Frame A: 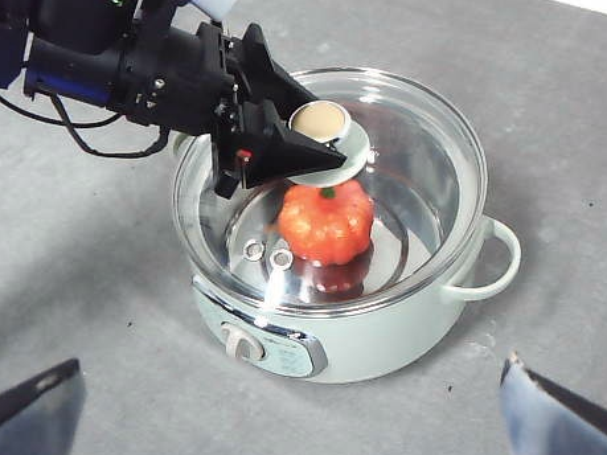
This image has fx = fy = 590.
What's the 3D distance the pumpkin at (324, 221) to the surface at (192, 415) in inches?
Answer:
8.0 in
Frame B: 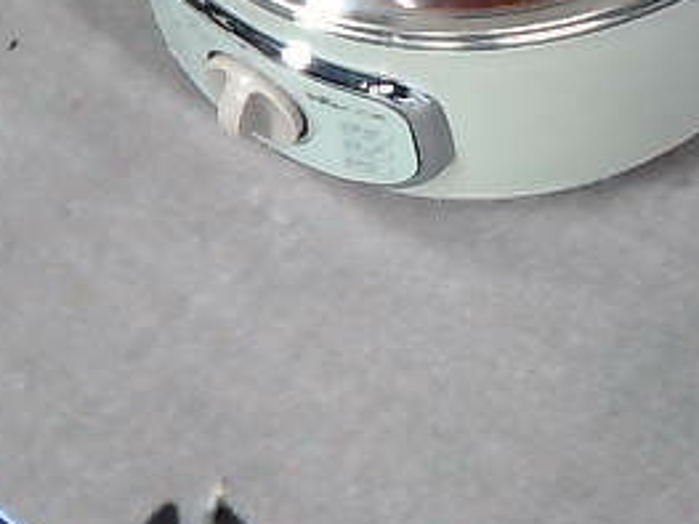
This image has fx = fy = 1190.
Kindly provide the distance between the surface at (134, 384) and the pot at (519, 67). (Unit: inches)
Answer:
7.8 in
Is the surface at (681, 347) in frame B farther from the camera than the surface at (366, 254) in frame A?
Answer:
No
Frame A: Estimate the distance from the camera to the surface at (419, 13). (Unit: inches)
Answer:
31.7 in
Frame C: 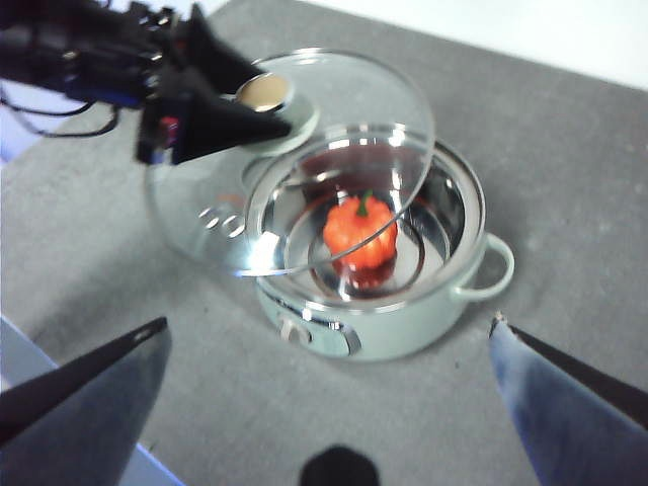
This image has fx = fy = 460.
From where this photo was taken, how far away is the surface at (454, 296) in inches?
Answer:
16.3 in
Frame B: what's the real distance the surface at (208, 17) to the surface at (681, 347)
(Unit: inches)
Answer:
8.0 in
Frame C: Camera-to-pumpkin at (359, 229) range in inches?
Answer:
18.8 in
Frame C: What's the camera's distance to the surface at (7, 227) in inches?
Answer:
26.9 in
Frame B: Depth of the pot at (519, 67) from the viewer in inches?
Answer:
13.7 in
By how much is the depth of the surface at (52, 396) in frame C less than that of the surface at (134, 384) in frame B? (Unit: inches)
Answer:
14.7 in
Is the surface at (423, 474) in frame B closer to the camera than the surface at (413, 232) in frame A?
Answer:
Yes
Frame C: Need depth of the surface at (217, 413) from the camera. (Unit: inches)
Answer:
19.2 in
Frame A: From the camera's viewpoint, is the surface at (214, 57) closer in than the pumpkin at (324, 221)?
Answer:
Yes
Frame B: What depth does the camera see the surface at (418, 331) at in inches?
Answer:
17.8 in
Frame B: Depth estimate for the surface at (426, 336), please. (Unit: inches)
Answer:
17.8 in
